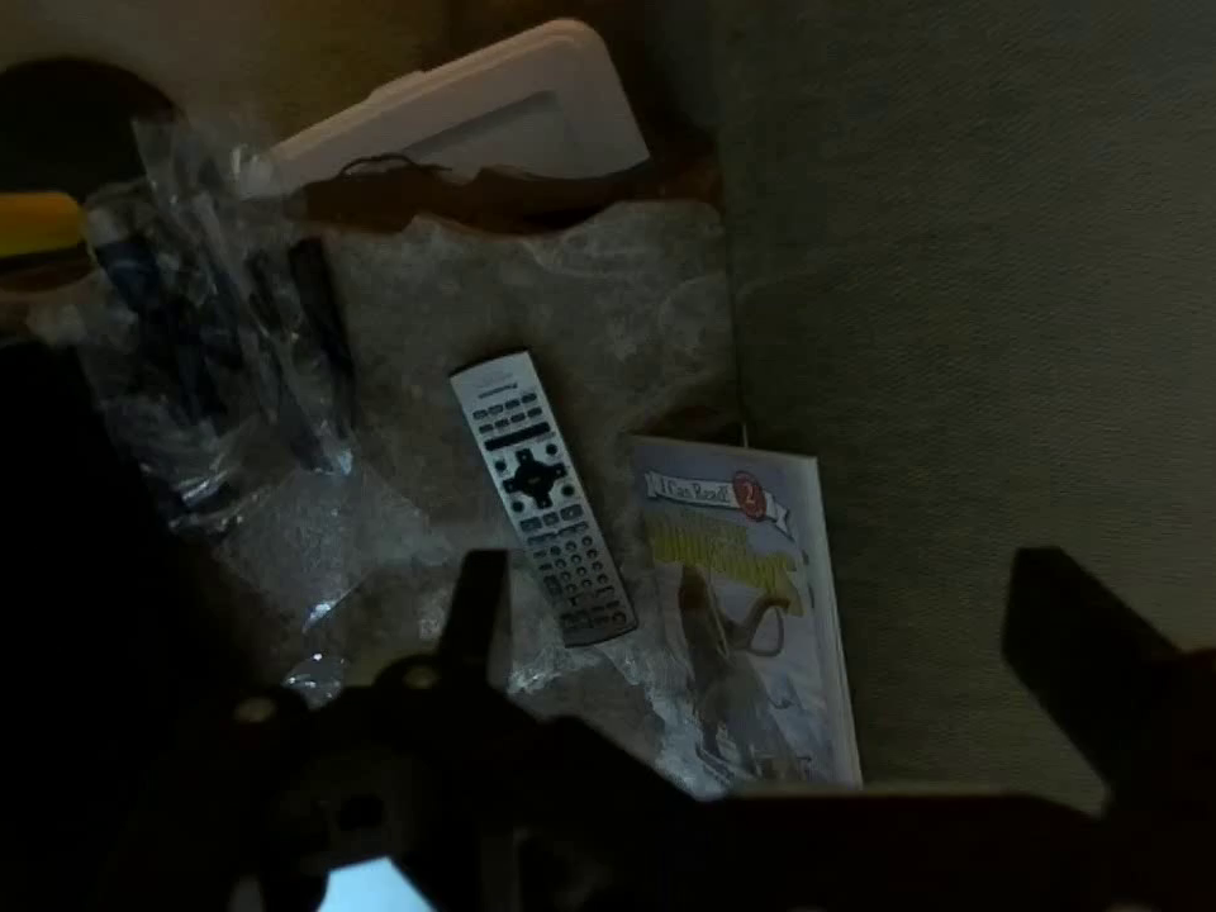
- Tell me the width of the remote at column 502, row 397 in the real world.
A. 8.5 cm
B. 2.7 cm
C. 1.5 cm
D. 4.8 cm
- D
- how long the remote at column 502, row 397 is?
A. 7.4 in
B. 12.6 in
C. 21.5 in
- A
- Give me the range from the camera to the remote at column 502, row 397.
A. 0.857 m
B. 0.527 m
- B
